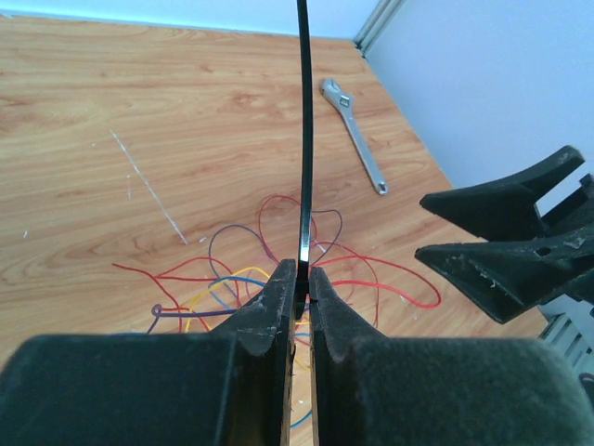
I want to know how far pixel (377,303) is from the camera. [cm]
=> Around 48.9 cm.
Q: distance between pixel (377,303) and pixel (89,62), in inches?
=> My estimate is 19.2 in.
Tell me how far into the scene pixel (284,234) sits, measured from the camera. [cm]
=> Close to 47.2 cm.
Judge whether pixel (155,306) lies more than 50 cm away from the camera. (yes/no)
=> no
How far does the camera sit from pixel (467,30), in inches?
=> Depth: 27.4 in.
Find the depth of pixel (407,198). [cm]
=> Estimated at 63.4 cm.
